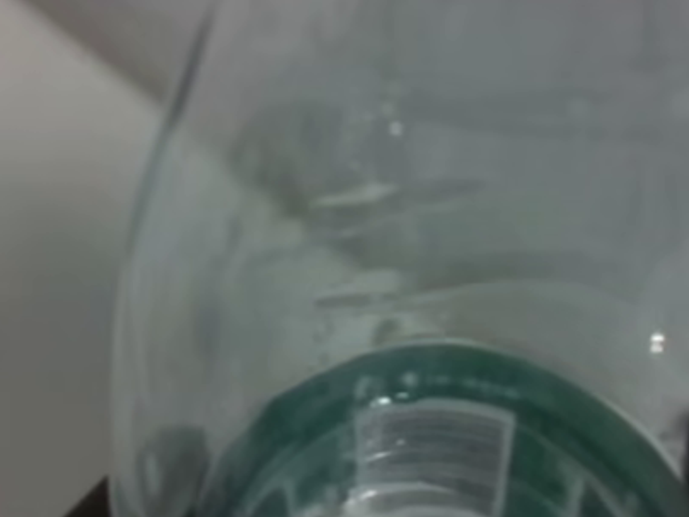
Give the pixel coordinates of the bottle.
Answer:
(486,325)

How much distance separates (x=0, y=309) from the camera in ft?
1.073

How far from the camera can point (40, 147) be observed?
0.370 m

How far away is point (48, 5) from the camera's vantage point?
445mm

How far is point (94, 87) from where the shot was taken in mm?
395
